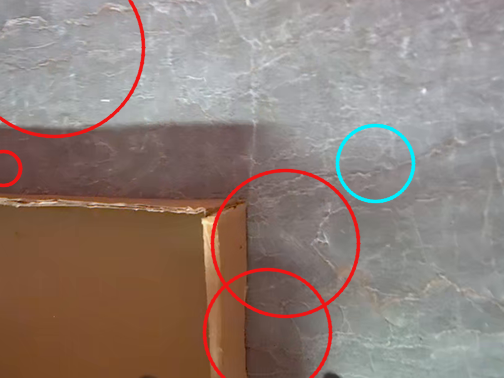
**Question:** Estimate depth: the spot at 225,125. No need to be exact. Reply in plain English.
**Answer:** Close to 257 millimeters.

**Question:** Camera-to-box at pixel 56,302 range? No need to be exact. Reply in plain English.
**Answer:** I'd estimate 301 millimeters.

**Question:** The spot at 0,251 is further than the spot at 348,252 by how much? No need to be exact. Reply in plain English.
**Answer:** 69 millimeters, approximately.

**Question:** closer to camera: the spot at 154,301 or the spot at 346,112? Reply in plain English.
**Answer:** Pretty sure it's the spot at 346,112.

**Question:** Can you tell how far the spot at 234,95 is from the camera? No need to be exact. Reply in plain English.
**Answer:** Maybe 254 millimeters.

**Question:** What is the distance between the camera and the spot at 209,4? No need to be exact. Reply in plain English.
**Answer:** The spot at 209,4 sits about 254 millimeters away.

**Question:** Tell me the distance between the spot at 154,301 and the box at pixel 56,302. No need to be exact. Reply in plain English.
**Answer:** I get 80 millimeters.

